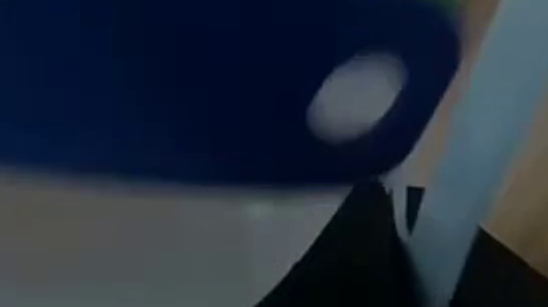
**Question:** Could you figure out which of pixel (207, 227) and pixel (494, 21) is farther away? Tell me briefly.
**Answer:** I think pixel (207, 227).

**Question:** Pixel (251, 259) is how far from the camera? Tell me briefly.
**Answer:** The camera is 176 millimetres from pixel (251, 259).

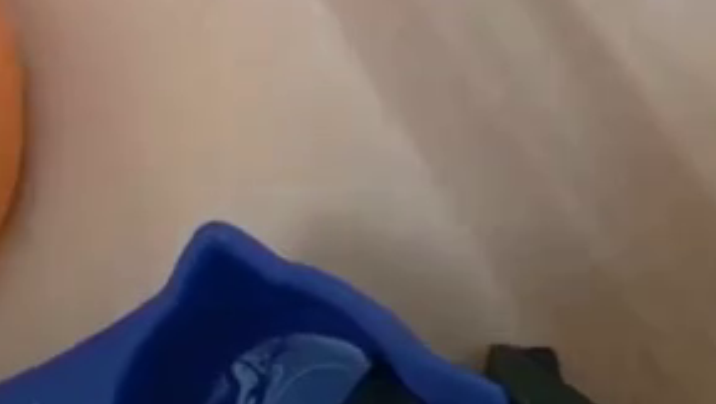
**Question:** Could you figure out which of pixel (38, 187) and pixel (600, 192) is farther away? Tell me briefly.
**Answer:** I think pixel (38, 187).

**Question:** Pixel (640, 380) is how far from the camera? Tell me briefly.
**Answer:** The camera is 95 millimetres from pixel (640, 380).

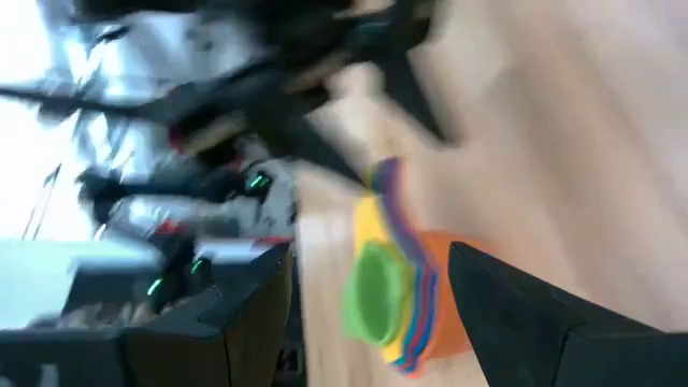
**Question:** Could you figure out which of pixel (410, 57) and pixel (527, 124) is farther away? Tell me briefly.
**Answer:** I think pixel (527, 124).

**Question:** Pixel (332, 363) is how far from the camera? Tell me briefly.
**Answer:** The camera is 442 millimetres from pixel (332, 363).

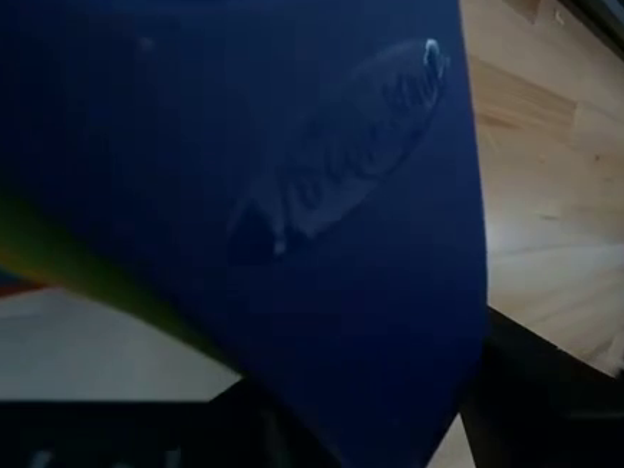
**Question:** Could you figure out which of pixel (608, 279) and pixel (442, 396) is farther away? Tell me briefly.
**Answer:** I think pixel (608, 279).

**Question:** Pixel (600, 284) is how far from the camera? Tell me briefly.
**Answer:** The camera is 400 millimetres from pixel (600, 284).

